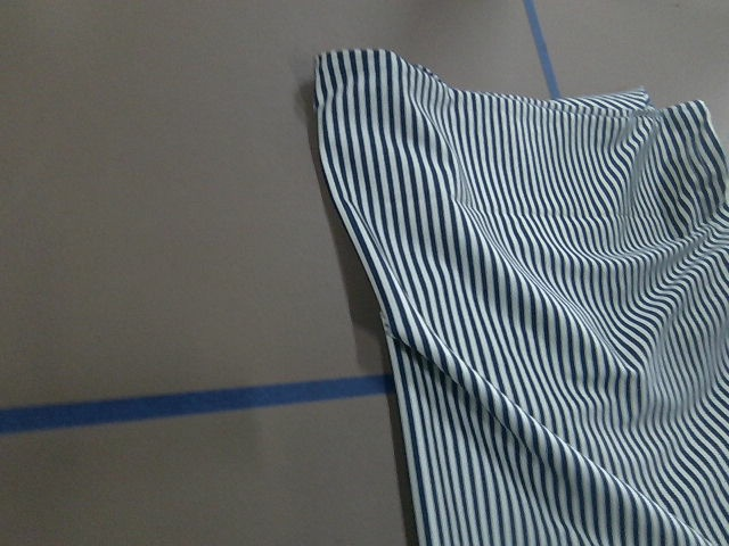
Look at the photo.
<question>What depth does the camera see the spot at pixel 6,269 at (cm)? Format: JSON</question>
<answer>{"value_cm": 21.5}</answer>
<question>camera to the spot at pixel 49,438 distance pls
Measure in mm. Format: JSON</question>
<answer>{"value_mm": 201}</answer>
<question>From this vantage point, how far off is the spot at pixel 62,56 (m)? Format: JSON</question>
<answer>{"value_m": 0.252}</answer>
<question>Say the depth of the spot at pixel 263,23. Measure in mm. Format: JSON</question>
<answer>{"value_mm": 305}</answer>
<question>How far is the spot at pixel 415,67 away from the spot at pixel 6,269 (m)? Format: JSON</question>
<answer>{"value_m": 0.237}</answer>
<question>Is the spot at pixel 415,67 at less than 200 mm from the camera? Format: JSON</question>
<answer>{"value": false}</answer>
